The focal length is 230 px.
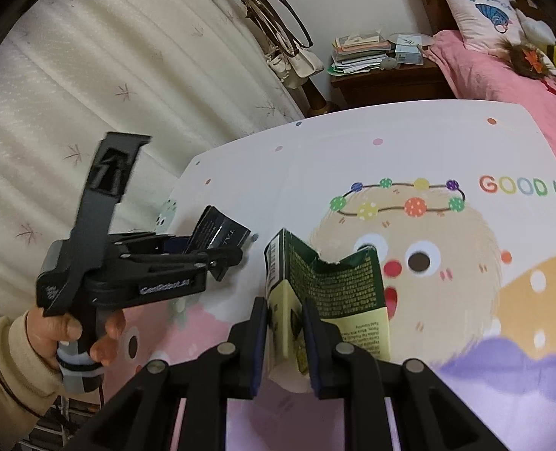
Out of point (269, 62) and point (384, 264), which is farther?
point (269, 62)

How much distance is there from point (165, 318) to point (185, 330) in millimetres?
54

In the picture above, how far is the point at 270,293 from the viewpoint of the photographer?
11.7cm

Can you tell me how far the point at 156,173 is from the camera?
0.441m

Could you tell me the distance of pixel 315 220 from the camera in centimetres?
23.6

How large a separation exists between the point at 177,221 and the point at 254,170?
0.175 meters

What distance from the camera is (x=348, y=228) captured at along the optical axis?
0.210 meters

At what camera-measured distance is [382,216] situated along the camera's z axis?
197 millimetres

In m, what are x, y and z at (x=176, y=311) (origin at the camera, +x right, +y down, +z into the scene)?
(-0.141, 0.115, 0.281)

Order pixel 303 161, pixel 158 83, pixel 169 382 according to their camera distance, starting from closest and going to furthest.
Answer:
pixel 169 382 → pixel 303 161 → pixel 158 83

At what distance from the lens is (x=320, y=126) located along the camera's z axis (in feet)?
1.054

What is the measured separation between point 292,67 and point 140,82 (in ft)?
1.946

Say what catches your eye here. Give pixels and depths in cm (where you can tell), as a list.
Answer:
- cream curtain (94, 78)
- mat (435, 146): 20.0 cm

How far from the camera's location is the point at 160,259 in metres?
0.142

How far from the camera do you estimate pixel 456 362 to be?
0.337 ft

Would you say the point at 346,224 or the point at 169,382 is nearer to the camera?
the point at 169,382

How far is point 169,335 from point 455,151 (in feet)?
1.350

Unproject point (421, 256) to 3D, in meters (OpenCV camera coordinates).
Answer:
(0.114, 0.023, 0.159)
